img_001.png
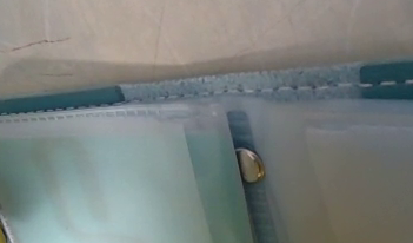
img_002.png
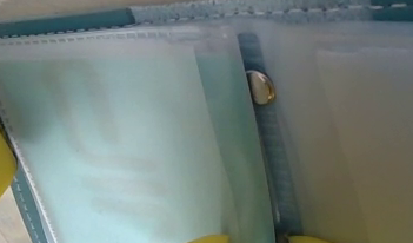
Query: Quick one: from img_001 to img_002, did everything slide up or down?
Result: up
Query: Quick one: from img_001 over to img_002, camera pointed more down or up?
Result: down
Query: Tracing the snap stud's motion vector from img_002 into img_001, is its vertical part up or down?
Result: down
